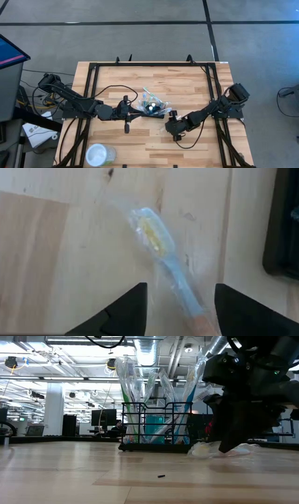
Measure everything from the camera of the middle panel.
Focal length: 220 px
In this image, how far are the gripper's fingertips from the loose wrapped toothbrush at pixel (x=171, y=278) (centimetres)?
It's 1.8 cm.
